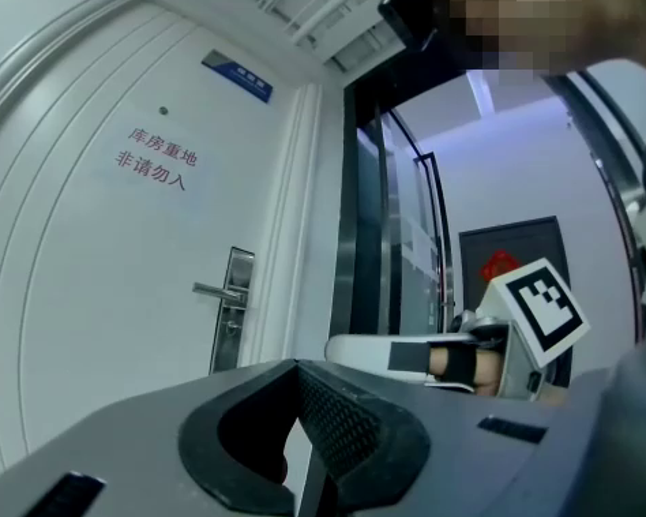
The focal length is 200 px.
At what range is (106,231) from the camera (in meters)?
0.282

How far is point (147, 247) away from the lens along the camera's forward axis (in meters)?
0.347

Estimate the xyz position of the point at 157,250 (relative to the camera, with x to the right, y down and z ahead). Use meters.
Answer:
(-0.359, -0.020, 0.362)

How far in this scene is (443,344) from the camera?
0.122 m

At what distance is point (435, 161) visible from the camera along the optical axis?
152.6 cm

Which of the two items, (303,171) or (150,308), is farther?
(303,171)

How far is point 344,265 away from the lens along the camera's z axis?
29.50 inches

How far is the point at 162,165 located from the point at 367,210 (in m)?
0.747

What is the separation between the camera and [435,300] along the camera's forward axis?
1168 mm

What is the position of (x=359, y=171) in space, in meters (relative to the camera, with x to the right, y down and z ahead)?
(0.168, -0.390, 0.892)

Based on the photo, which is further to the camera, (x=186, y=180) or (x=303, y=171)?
(x=303, y=171)

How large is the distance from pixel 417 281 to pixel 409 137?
1.065 metres

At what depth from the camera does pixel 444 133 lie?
3628 millimetres

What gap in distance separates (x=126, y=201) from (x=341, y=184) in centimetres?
78.8

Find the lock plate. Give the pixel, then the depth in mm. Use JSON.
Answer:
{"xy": [235, 308], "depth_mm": 475}

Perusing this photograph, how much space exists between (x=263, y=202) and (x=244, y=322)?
0.358m

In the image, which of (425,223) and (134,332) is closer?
(134,332)

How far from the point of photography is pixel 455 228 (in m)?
3.390
